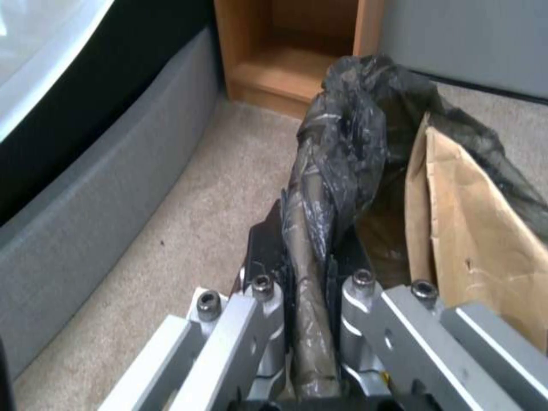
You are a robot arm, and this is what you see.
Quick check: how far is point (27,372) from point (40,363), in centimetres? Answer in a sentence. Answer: Measured in 3D, the distance from point (27,372) to point (40,363) is 2.2 cm.
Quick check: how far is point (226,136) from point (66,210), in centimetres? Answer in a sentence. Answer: Measured in 3D, the distance from point (226,136) to point (66,210) is 43.4 cm.
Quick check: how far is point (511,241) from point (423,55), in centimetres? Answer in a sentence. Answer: Measured in 3D, the distance from point (511,241) to point (423,55) is 87.1 cm.
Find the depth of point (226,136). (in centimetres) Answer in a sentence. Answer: Point (226,136) has a depth from the camera of 82.3 cm.
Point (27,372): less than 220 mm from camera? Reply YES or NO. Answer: NO.
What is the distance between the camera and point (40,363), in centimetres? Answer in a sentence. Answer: Point (40,363) is at a depth of 52.7 cm.
